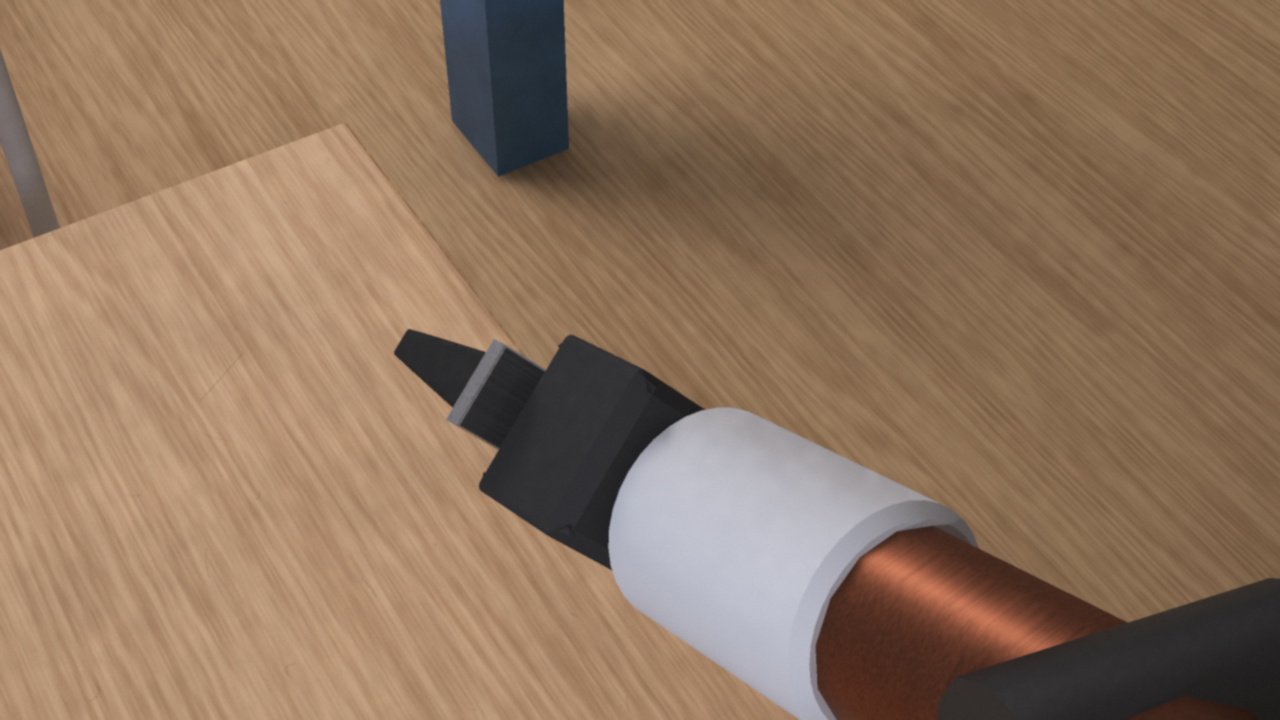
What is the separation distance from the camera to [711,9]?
2220 mm

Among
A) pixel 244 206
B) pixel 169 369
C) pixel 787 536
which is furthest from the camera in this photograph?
pixel 244 206

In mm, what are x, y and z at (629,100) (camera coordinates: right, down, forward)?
(-13, -310, 2099)

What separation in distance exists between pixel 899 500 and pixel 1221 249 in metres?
1.692

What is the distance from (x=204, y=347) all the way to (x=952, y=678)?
0.544 m

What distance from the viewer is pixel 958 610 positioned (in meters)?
0.321

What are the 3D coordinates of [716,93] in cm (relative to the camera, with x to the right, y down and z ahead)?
(9.2, -32.0, 210.8)

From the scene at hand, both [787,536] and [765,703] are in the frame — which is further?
[765,703]

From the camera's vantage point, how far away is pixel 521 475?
0.404 m

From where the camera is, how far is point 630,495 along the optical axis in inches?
15.23

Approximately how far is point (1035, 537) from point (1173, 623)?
1.405 metres

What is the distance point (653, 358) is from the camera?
1.819 meters

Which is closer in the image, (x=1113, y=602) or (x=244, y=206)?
(x=244, y=206)

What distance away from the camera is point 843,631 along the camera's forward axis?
337mm

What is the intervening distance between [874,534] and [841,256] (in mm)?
1594

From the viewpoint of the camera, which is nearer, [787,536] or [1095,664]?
[1095,664]

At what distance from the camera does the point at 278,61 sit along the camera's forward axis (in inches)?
84.55

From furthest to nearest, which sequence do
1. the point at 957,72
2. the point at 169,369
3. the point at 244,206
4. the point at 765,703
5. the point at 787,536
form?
the point at 957,72 → the point at 244,206 → the point at 169,369 → the point at 765,703 → the point at 787,536

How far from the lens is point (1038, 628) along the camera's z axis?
1.020 ft

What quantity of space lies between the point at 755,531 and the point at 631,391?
0.171 ft

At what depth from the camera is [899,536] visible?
34.4 cm

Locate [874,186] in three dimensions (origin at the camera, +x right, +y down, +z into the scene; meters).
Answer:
(0.267, -0.197, 1.998)

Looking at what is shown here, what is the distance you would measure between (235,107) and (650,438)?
179.0cm
